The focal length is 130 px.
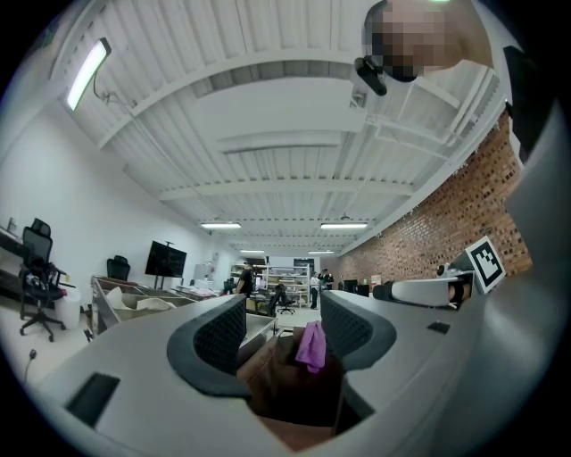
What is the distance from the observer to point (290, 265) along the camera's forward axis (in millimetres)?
5097

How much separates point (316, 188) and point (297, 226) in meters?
2.115

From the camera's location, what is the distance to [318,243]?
499.3cm

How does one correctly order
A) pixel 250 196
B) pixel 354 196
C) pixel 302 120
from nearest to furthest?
pixel 302 120, pixel 354 196, pixel 250 196

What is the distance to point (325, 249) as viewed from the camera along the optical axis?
16.424 ft

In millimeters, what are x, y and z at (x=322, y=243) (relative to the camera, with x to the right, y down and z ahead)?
(1440, 639, 4931)

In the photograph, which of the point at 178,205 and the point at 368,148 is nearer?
the point at 368,148

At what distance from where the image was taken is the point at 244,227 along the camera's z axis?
4723 millimetres

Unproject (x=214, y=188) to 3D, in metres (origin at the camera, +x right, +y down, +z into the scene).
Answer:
(-1.431, -0.773, 2.529)

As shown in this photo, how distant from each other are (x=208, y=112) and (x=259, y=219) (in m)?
3.286

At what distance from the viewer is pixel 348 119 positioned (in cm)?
102.1

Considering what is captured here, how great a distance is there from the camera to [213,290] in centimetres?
347.2

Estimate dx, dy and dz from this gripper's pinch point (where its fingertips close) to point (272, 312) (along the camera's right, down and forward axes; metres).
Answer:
(-0.257, 1.787, 2.449)

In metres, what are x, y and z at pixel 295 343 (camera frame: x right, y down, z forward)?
(0.040, 0.414, 0.386)

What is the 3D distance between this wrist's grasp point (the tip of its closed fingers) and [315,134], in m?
1.582

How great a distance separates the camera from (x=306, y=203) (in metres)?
3.150

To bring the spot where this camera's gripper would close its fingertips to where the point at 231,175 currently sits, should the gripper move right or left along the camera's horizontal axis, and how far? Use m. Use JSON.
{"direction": "left", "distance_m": 0.990}

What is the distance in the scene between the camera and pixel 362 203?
297.3cm

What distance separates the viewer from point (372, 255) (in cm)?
384.6

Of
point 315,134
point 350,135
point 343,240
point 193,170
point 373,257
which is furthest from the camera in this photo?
point 343,240

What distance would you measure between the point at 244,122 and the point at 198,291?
3809 millimetres

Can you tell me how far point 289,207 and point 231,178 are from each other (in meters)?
1.575

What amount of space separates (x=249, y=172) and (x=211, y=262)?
388.5 cm

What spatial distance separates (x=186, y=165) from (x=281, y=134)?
188.9 centimetres

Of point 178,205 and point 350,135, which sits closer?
point 350,135

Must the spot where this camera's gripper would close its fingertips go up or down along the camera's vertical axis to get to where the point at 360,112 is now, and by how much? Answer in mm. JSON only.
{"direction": "up", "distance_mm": 1116}

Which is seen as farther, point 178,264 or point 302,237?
point 302,237
